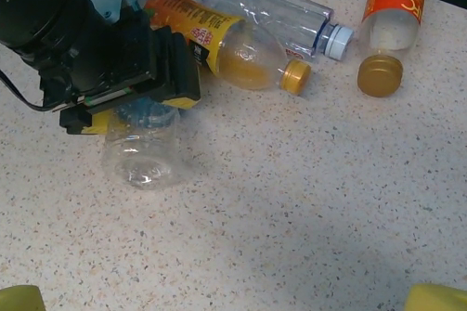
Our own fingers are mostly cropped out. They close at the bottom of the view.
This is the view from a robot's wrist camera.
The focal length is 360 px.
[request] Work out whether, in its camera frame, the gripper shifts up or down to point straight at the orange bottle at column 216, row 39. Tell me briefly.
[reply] In the picture, up.
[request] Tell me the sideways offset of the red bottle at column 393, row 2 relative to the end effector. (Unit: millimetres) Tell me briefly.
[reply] Best guess: 172 millimetres right.
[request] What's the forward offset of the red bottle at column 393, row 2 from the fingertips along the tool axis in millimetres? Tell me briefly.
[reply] Something like 328 millimetres.
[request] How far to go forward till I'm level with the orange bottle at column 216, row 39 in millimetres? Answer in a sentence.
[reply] I'd say 294 millimetres.
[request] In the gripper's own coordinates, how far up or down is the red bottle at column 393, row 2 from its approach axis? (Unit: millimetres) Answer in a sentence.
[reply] Shift 62 millimetres up.
